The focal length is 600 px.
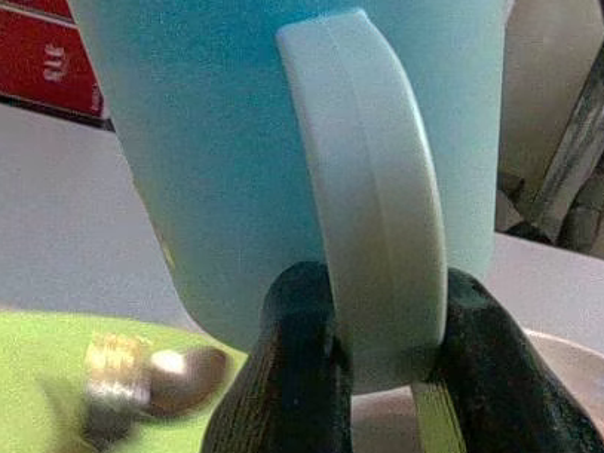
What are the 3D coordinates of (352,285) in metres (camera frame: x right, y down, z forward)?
(0.006, 0.007, 0.071)

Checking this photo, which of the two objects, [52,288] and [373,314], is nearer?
[373,314]

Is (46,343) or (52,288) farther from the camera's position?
(52,288)

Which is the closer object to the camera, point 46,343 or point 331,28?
point 331,28

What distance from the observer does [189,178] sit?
10.8 centimetres

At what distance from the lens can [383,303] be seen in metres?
0.07

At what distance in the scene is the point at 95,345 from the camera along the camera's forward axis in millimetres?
313

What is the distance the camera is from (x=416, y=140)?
0.07 m

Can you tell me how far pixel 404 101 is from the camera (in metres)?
0.07

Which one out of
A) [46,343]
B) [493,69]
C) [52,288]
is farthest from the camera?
[52,288]

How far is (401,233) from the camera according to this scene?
0.222ft

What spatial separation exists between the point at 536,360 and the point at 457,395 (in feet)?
0.04

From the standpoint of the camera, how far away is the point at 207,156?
10.2 cm

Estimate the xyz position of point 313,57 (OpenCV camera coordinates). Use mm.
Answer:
(2, -21, 76)

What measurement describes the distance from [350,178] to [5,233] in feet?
1.37

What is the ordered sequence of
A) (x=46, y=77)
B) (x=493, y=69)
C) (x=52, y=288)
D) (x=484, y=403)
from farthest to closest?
1. (x=46, y=77)
2. (x=52, y=288)
3. (x=493, y=69)
4. (x=484, y=403)

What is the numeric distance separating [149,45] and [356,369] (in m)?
0.06

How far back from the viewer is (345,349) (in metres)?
0.07

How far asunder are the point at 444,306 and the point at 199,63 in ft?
0.17

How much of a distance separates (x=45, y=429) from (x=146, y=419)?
0.137 feet

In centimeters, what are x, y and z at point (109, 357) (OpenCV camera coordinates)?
(-9.3, 6.3, 29.1)

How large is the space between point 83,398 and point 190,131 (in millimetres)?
200

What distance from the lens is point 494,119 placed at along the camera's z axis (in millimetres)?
118
